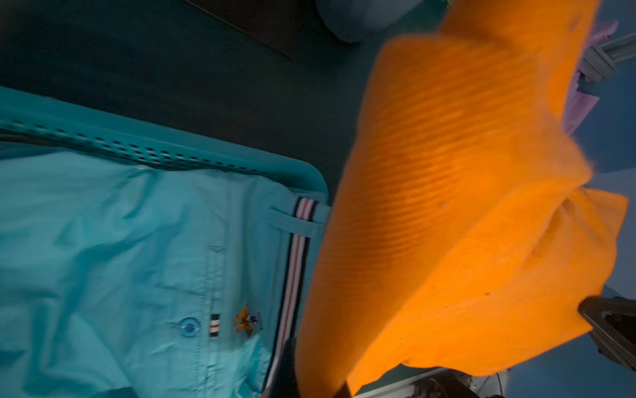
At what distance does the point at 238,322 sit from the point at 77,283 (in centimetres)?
12.3

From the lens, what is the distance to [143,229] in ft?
0.60

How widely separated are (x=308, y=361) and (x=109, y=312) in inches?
7.56

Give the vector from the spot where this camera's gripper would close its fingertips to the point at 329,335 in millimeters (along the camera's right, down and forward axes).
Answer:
(4, -15, -29)

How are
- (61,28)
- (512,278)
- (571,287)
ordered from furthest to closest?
(61,28)
(571,287)
(512,278)

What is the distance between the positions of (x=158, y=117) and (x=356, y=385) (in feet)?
0.97

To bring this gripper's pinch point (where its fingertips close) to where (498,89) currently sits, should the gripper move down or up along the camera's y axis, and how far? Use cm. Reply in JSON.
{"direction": "up", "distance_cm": 7.5}

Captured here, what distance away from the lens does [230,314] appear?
0.644 feet

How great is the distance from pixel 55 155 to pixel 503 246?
0.918 ft

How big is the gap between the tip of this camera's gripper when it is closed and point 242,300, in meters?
0.13

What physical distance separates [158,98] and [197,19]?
96 mm

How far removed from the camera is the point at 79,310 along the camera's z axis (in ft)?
0.55

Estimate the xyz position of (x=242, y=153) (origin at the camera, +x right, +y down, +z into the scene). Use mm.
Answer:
(-67, -46, 206)

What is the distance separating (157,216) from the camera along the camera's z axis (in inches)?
7.35

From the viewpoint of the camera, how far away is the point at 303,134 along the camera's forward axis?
320 mm

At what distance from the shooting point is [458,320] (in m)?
0.14

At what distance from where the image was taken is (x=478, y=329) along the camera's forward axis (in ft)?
0.52

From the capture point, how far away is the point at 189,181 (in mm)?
197

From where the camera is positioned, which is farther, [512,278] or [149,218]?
[149,218]

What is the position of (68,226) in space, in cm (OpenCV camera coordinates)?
(-18.4, 1.3, 16.5)

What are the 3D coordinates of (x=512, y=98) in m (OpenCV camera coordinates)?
(0.044, -0.022, 0.049)

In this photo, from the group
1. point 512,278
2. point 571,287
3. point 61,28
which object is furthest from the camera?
point 61,28

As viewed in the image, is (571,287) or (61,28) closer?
(571,287)

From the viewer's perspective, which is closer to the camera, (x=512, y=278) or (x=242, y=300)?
(x=512, y=278)

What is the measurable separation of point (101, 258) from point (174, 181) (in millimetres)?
75

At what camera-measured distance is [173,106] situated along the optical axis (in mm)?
252

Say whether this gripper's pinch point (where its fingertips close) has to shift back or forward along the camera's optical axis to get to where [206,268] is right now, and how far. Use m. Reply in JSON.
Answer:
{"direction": "forward", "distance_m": 0.096}
